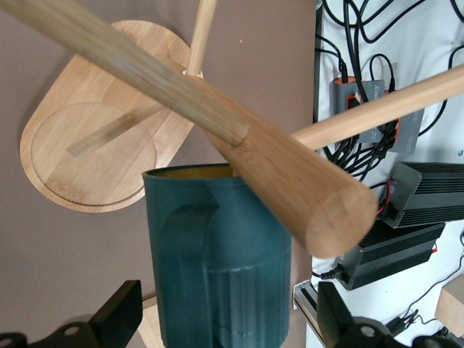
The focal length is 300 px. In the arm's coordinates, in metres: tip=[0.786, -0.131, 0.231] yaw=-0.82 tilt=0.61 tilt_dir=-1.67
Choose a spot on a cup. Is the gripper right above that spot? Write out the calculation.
Cup: pixel (230, 253)
Spot straight below the gripper: (229, 298)
Error right in the image ≈ -0.002 m
Error up in the image ≈ 0.046 m
Image right, in the arm's axes = (cos(yaw), sin(yaw)) = (cos(-0.82), sin(-0.82)) = (0.682, -0.731)
Image up, in the arm's axes = (-sin(yaw), cos(yaw)) = (0.731, 0.682)
Move = error right × image right + error up × image up = -0.002 × (0.682, -0.731) + 0.046 × (0.731, 0.682) = (0.032, 0.033) m
Target = tip + move = (0.786, -0.131) + (0.032, 0.033) = (0.818, -0.098) m
Length of the move = √(0.032² + 0.033²) = 0.046 m
Lined up (within 0.02 m)? 0.046 ≥ 0.02, so no
